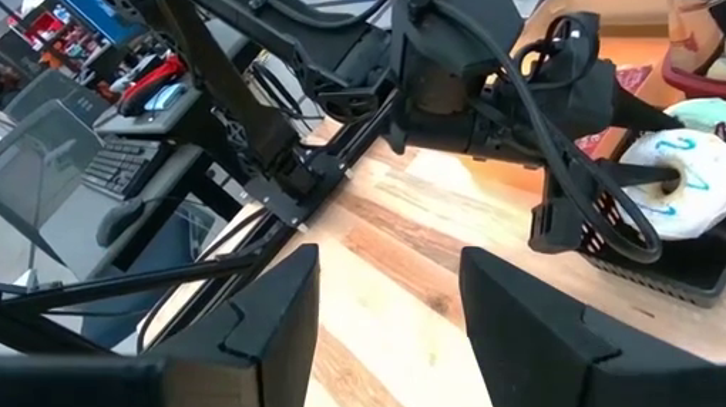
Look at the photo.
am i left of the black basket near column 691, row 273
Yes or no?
yes
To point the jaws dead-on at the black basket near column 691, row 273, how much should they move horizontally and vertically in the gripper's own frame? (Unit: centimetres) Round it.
Right by 23 cm, down by 12 cm.
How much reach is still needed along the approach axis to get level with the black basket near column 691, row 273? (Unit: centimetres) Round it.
About 19 cm.
